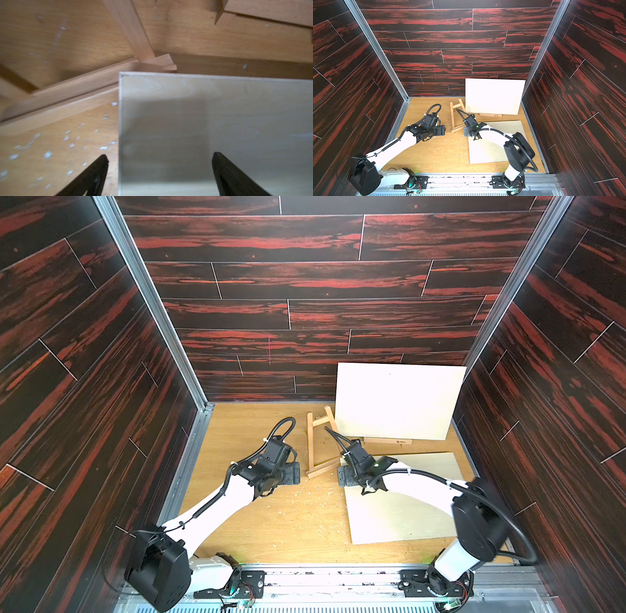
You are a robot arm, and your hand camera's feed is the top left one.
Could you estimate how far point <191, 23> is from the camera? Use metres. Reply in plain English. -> Seen from the camera, point <191, 23> lies at a depth of 0.176 m.
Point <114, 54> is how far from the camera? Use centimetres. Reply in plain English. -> The range from the camera to point <114, 54> is 17.2 cm.
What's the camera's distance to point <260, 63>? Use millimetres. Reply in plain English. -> Along the camera's viewing axis, point <260, 63> is 170 mm out.
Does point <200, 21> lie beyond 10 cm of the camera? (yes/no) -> yes
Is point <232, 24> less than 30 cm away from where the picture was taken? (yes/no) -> yes
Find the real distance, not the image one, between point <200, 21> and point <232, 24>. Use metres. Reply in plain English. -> The direct distance between point <200, 21> and point <232, 24> works out to 0.052 m.
